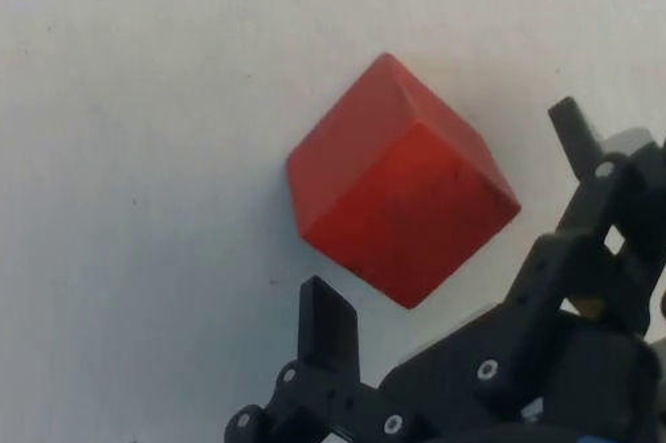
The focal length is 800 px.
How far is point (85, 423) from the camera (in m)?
0.337
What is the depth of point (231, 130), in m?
0.266
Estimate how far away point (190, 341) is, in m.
0.319
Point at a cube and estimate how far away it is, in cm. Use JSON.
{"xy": [399, 179], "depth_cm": 22.8}
